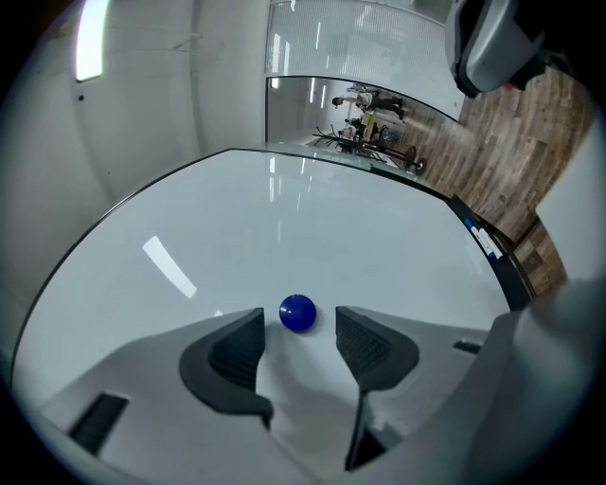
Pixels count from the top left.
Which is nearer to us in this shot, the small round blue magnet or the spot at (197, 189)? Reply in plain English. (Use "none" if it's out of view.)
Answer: Between the spot at (197, 189) and the small round blue magnet, the nearer to the camera turns out to be the small round blue magnet.
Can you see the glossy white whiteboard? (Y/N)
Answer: Y
